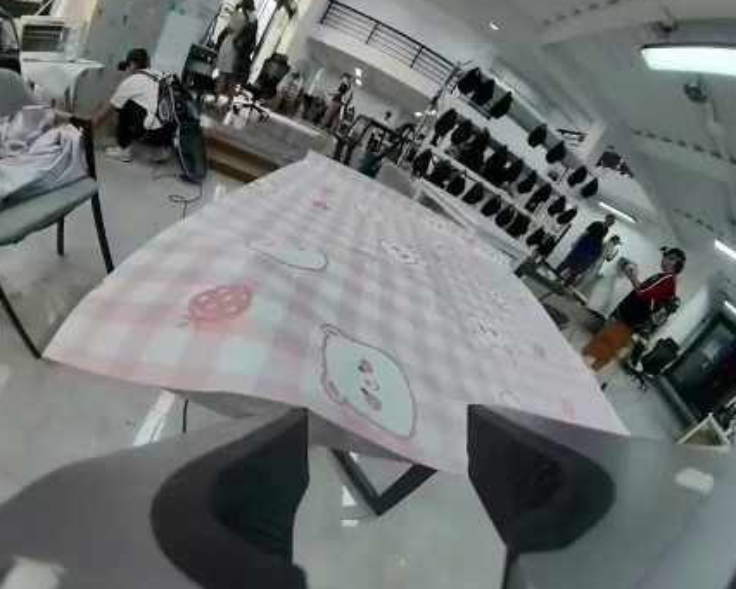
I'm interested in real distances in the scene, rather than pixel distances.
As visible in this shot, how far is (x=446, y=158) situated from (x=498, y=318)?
2.105m

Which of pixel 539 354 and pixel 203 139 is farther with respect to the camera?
pixel 203 139

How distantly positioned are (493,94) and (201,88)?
3718 mm

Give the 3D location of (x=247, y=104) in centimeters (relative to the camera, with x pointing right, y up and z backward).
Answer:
(-193.1, 296.6, -334.7)

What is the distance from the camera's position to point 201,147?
181.6 cm

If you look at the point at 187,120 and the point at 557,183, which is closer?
the point at 187,120

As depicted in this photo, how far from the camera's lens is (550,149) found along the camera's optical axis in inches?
78.63

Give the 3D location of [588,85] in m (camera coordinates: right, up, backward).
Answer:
(2.461, 2.367, -1.836)

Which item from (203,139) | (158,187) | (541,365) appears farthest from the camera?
(203,139)

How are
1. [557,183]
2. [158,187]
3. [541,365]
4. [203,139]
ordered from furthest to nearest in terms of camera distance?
1. [557,183]
2. [203,139]
3. [158,187]
4. [541,365]

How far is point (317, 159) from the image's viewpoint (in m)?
0.666

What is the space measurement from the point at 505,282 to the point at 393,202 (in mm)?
371

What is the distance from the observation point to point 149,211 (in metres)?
1.297

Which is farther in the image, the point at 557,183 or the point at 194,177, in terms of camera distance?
the point at 557,183

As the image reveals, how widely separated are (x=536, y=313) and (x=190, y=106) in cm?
260.0

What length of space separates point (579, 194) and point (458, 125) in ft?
5.348

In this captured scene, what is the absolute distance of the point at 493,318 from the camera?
409 millimetres

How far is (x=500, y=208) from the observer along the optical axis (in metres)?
2.292

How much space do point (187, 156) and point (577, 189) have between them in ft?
12.342

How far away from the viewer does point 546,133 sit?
1.886 metres

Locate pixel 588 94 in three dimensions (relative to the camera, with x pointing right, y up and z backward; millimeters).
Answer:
(2494, 2298, -1905)

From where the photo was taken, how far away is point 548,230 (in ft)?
8.183

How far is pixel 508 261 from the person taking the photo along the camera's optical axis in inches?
30.42
